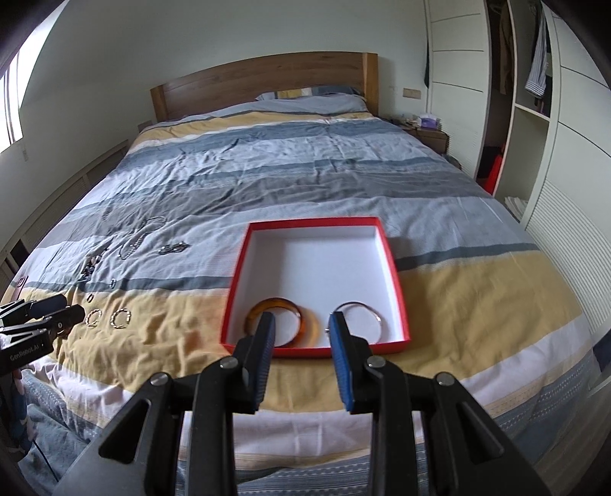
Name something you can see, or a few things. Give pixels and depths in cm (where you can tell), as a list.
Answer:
- wooden headboard [267, 82]: 140.0 cm
- red box [393, 275]: 27.8 cm
- thin silver bracelet [359, 318]
- amber bangle [284, 324]

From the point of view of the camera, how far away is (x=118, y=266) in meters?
0.37

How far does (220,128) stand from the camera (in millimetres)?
1199

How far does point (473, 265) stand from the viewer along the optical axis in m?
0.30

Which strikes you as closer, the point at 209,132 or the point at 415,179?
the point at 415,179

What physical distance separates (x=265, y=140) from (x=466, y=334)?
0.97 m

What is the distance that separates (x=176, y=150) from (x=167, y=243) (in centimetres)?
88.1

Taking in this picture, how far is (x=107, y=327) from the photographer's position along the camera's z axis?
267 millimetres

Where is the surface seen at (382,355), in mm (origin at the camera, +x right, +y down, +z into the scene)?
(88, 109, 233)

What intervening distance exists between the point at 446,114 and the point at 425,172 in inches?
53.41

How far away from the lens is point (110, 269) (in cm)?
36.6

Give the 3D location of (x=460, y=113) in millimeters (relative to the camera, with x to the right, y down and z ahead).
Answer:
(1109, -1003, 1134)

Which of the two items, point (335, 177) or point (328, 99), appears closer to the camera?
point (335, 177)

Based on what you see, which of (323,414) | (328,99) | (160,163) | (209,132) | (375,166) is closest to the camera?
(323,414)

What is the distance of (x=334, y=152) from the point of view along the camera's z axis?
71.2cm

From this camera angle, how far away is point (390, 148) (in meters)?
0.74

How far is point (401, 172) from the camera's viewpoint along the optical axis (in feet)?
1.89

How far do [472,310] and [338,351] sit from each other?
0.884 feet
